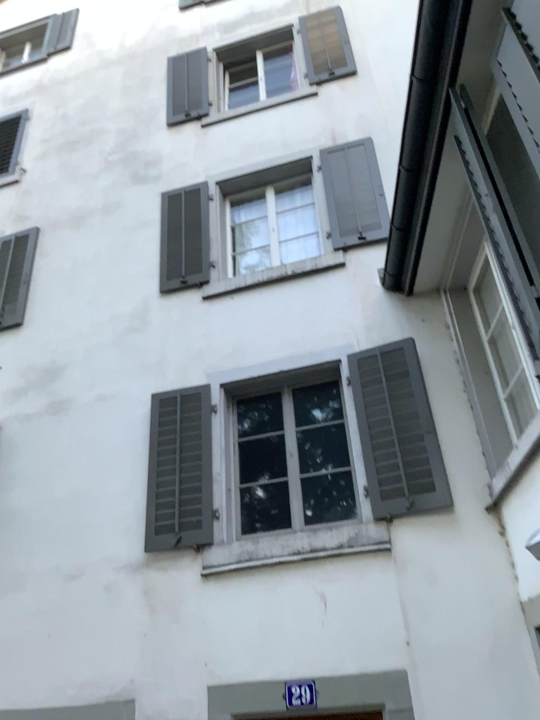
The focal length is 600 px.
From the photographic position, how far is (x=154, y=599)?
14.7 ft

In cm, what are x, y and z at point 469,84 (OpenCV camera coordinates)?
(114, -152, 342)

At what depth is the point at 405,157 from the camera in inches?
159

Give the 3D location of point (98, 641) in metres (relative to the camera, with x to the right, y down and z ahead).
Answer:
(-1.25, 2.11, 4.41)

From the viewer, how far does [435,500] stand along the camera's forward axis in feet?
13.8

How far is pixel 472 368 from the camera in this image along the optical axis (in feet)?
15.3

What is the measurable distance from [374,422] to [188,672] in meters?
2.19

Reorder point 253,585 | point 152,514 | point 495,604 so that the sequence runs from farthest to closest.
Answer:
point 152,514, point 253,585, point 495,604

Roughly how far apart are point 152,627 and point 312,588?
4.00ft

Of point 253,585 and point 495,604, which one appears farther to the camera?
point 253,585

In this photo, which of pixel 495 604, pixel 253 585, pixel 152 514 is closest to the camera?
pixel 495 604

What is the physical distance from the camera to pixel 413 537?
163 inches

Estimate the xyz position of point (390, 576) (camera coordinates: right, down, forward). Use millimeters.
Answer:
(822, 1506, 4059)

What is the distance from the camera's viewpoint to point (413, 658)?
3.80m

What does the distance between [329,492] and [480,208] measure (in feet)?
8.50

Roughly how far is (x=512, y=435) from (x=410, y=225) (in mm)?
1673

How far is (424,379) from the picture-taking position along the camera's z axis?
462cm

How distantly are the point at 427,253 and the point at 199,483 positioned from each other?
2.55 meters

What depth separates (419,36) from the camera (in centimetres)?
340

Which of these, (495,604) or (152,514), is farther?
(152,514)

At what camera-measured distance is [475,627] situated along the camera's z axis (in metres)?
3.78

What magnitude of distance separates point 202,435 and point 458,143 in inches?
116

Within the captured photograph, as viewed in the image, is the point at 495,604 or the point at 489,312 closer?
the point at 495,604
